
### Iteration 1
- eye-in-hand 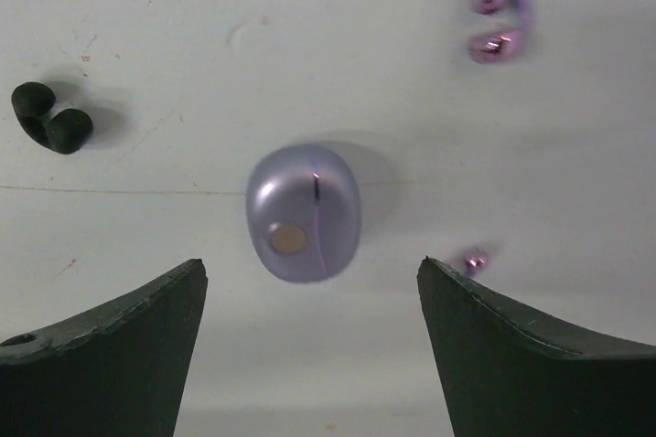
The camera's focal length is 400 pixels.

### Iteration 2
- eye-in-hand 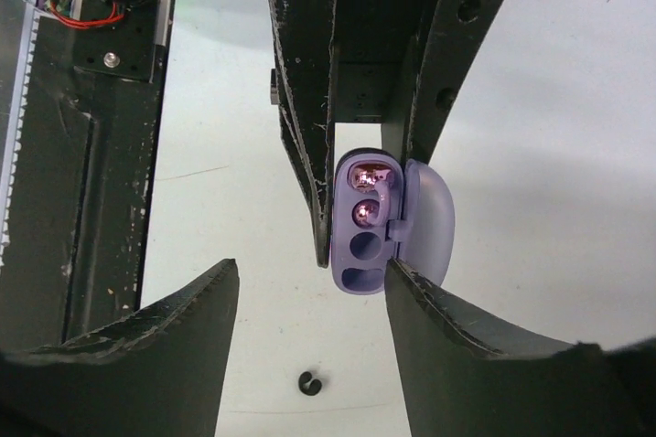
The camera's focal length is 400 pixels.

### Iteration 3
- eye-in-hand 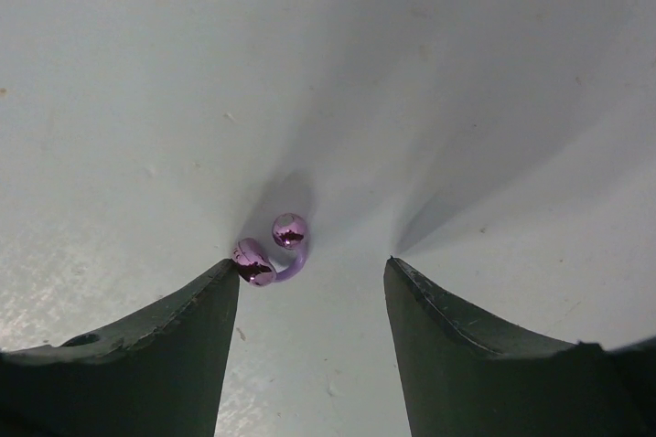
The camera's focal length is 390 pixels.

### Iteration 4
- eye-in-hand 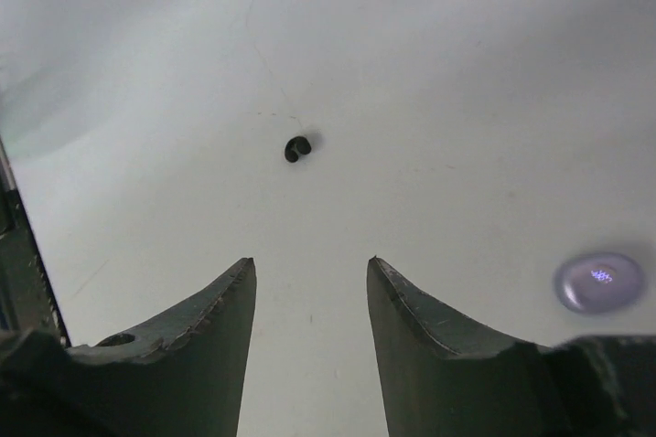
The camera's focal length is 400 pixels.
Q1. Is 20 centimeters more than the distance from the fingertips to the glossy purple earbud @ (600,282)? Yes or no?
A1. no

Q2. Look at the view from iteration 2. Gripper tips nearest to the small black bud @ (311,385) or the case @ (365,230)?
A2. the case

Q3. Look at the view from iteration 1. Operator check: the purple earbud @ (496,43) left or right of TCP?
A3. right

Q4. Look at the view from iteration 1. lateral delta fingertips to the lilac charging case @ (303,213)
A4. left: 0.3 centimeters

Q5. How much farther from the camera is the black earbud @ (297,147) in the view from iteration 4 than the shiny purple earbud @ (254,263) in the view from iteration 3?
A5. 22.7 centimeters

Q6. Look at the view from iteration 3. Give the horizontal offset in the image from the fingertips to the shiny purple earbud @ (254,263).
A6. left: 2.1 centimeters

